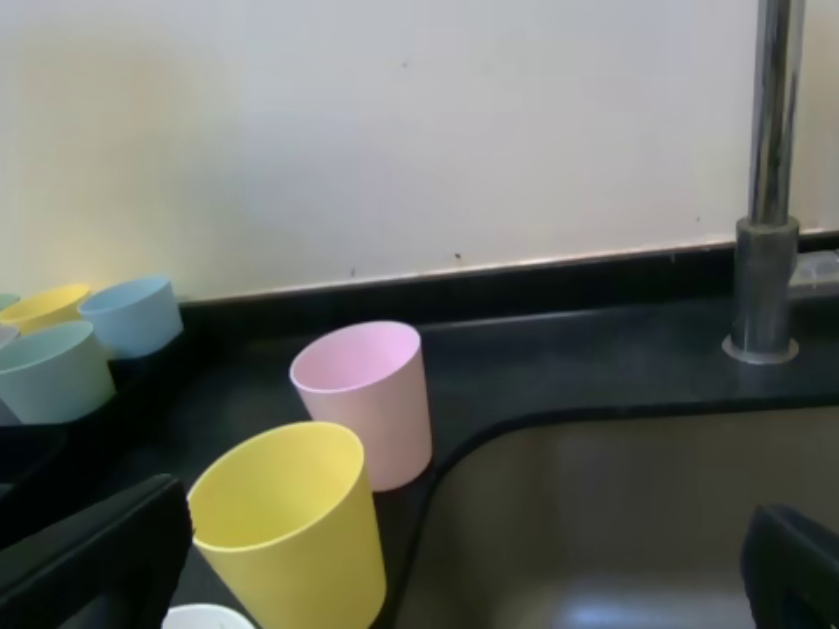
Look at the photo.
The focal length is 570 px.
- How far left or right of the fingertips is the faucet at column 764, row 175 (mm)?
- About 178 millimeters right.
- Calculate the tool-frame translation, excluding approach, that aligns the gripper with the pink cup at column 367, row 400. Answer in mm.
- It's 56 millimeters left and 109 millimeters down.
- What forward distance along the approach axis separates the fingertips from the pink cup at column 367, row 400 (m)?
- 0.174 meters in the pointing direction.
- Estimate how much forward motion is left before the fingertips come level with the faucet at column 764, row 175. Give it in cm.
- Around 28.0 centimeters forward.
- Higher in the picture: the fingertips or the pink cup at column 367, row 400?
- The pink cup at column 367, row 400 is higher in the picture.
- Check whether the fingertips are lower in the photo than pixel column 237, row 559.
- No.
